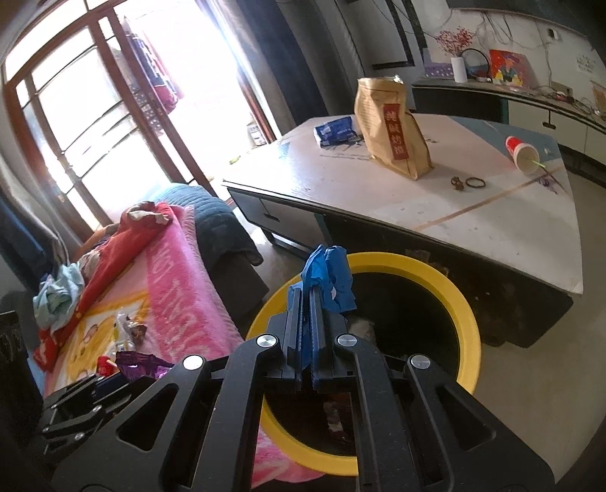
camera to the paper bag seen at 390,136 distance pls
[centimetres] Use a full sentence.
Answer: Along the camera's viewing axis, the paper bag seen at 390,136 is 47.9 cm out.
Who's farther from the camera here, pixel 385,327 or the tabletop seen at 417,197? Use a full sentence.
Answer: Checking pixel 385,327 against the tabletop seen at 417,197, the farther from the camera turns out to be the tabletop seen at 417,197.
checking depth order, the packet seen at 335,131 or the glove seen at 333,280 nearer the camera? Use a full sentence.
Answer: Of the packet seen at 335,131 and the glove seen at 333,280, nearest the camera position is the glove.
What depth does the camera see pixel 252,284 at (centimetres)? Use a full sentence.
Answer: In this image, the depth of pixel 252,284 is roughly 88.8 cm.
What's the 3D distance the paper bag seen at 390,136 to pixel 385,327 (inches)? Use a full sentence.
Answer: A straight line from the paper bag seen at 390,136 to pixel 385,327 would be 16.2 in long.
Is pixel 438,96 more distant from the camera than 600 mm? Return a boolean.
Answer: True
